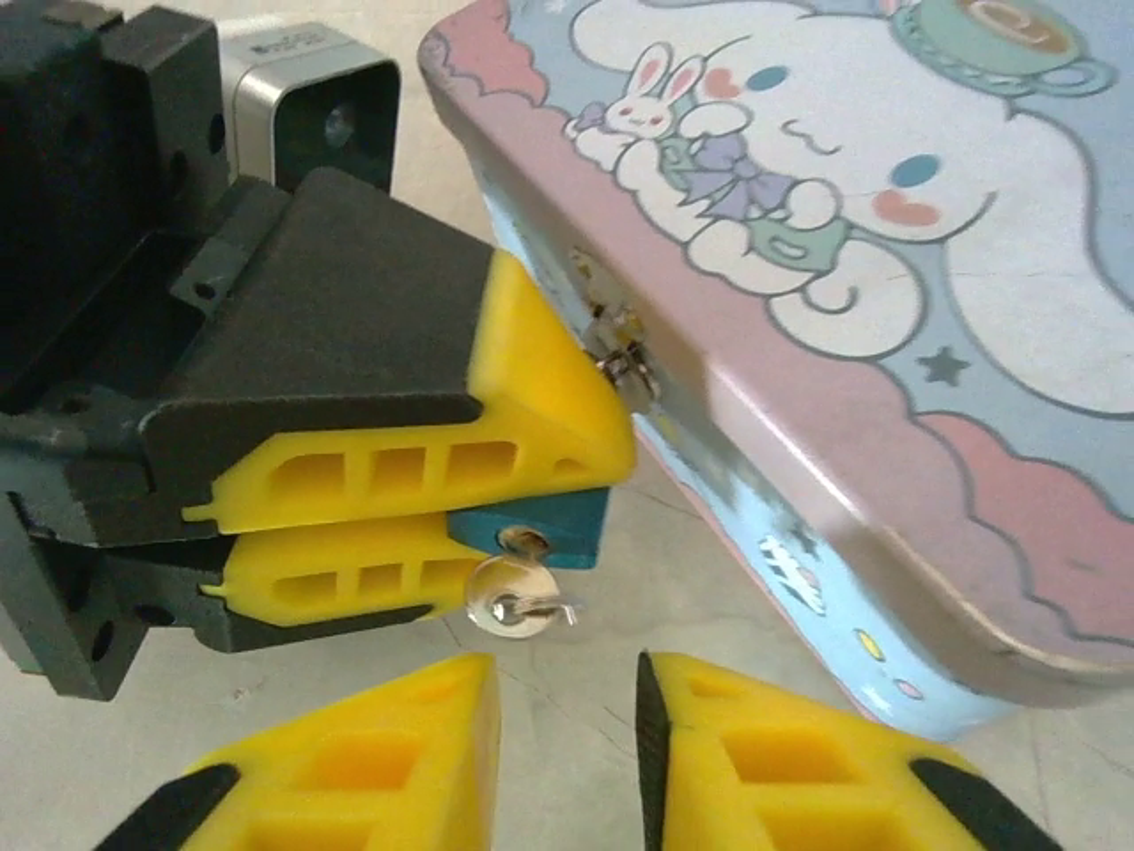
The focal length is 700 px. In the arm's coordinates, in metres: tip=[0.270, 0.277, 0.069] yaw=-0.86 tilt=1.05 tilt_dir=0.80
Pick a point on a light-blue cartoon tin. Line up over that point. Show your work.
Light-blue cartoon tin: pixel (851, 266)
Where the gripper would land: (619, 755)
Offset right in the picture ≈ 0.044 m
Offset up in the picture ≈ 0.052 m
Picture right, in the arm's axes = (cos(yaw), sin(yaw)) = (cos(-0.86), sin(-0.86)) = (0.652, -0.758)
Picture up, in the arm's axes = (-sin(yaw), cos(yaw)) = (0.758, 0.652)
Move = offset right × picture right + offset up × picture up = 0.044 × (0.652, -0.758) + 0.052 × (0.758, 0.652) = (0.068, 0.001) m
New position = tip + move = (0.270, 0.277) + (0.068, 0.001) = (0.338, 0.278) m
Length of the move = √(0.068² + 0.001²) = 0.068 m
Lined up to begin with (within 0.02 m)? 0.068 ≥ 0.02, so no
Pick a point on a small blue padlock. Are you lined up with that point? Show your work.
Small blue padlock: pixel (566, 522)
Where the gripper would land: (619, 755)
Offset right in the picture ≈ 0.000 m
Offset up in the picture ≈ 0.025 m
Picture right, in the arm's axes = (cos(yaw), sin(yaw)) = (cos(-0.86), sin(-0.86)) = (0.652, -0.758)
Picture up, in the arm's axes = (-sin(yaw), cos(yaw)) = (0.758, 0.652)
Move = offset right × picture right + offset up × picture up = 0.000 × (0.652, -0.758) + 0.025 × (0.758, 0.652) = (0.019, 0.016) m
New position = tip + move = (0.270, 0.277) + (0.019, 0.016) = (0.289, 0.293) m
Length of the move = √(0.019² + 0.016²) = 0.025 m
Lined up (within 0.02 m)? 0.025 ≥ 0.02, so no
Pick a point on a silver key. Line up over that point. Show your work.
Silver key: pixel (509, 600)
Where the gripper would land: (619, 755)
Offset right in the picture ≈ -0.014 m
Offset up in the picture ≈ 0.020 m
Picture right, in the arm's axes = (cos(yaw), sin(yaw)) = (cos(-0.86), sin(-0.86)) = (0.652, -0.758)
Picture up, in the arm's axes = (-sin(yaw), cos(yaw)) = (0.758, 0.652)
Move = offset right × picture right + offset up × picture up = -0.014 × (0.652, -0.758) + 0.020 × (0.758, 0.652) = (0.006, 0.024) m
New position = tip + move = (0.270, 0.277) + (0.006, 0.024) = (0.276, 0.301) m
Length of the move = √(0.006² + 0.024²) = 0.025 m
Lined up to begin with (within 0.02 m)? 0.025 ≥ 0.02, so no
